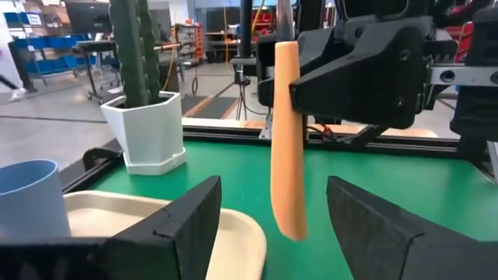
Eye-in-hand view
- up/down move to align with the cup at (33, 214) (tool frame) (mm): down 125
- forward distance from the gripper tips along the approach axis to the orange handle at (285, 177) (mm): 21
- the cup at (33, 214) along-axis distance ahead of gripper (mm): 151
